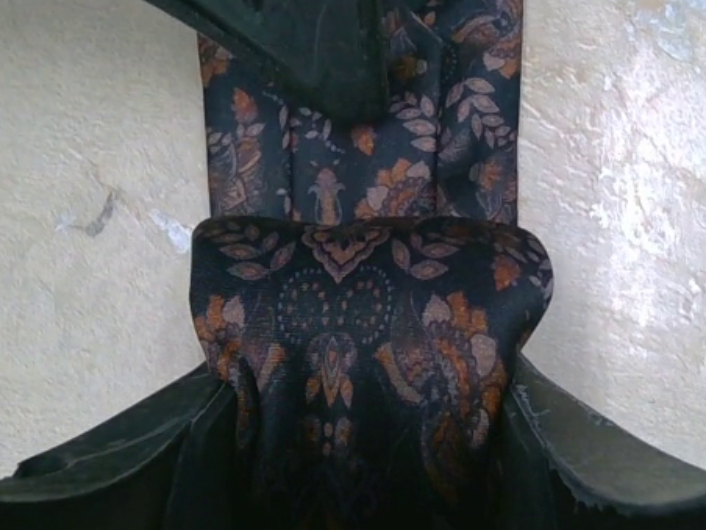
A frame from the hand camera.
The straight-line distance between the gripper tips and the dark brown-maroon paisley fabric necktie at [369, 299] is 3 centimeters.
